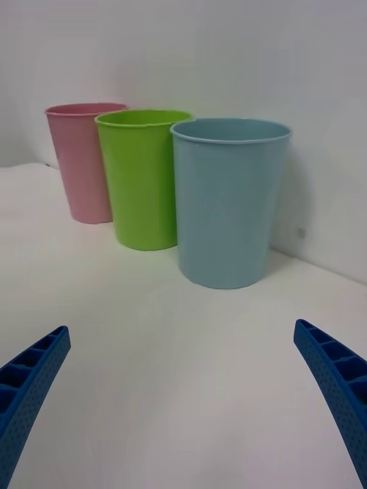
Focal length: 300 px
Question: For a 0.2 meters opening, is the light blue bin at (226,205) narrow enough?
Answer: yes

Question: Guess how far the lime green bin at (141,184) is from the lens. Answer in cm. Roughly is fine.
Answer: around 49 centimeters

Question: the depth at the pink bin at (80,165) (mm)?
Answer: around 581 millimeters

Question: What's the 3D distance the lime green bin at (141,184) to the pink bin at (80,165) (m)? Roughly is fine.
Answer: around 0.17 meters

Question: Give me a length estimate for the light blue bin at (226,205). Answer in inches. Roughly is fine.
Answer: around 11 inches

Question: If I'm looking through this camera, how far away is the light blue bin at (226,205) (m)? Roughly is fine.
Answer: around 0.39 meters

